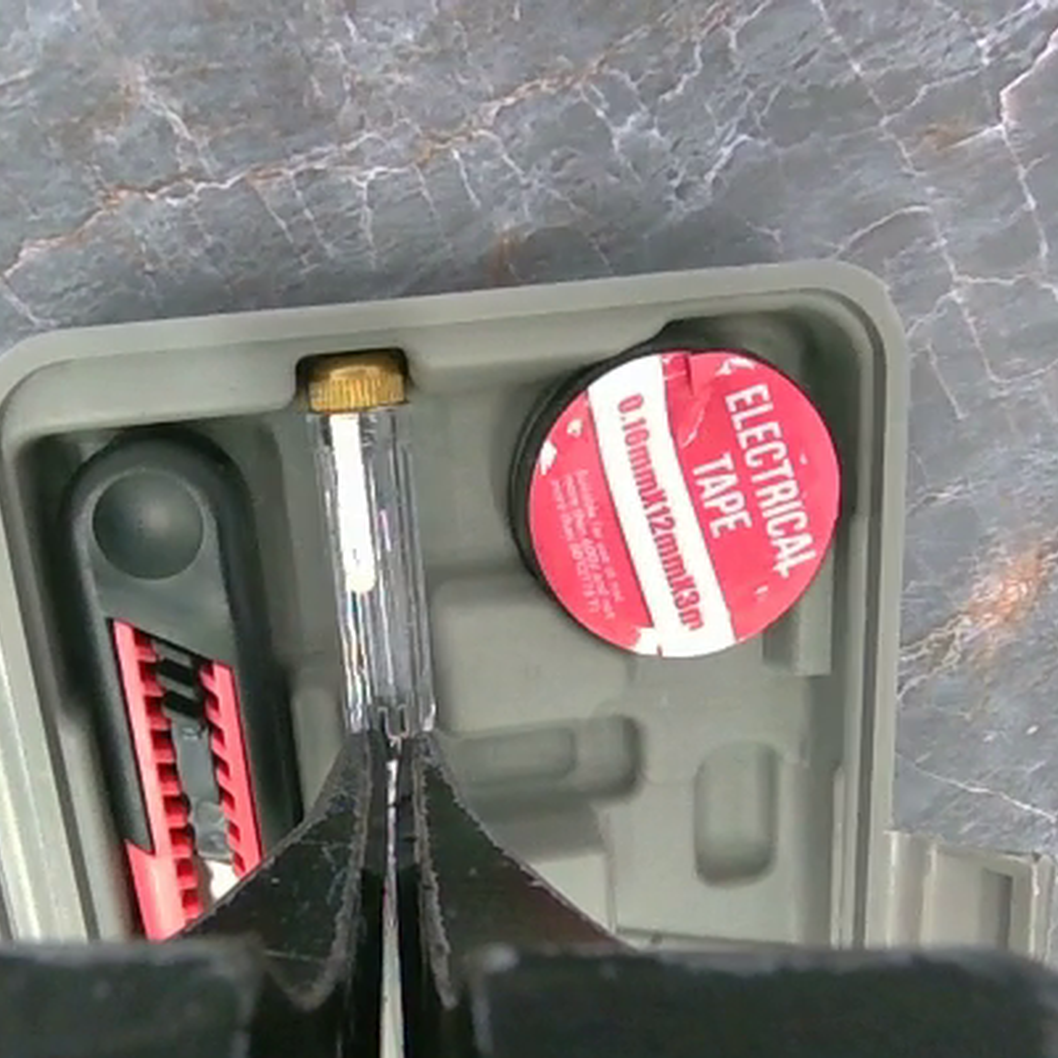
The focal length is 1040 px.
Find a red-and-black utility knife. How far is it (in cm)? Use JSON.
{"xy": [159, 539], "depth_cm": 13.4}
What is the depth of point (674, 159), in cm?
14.7
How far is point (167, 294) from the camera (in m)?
0.146
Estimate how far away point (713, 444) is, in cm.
13.4
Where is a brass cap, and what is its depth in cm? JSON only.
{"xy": [360, 381], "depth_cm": 12.8}
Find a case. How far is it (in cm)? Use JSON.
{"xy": [700, 798], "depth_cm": 16.1}
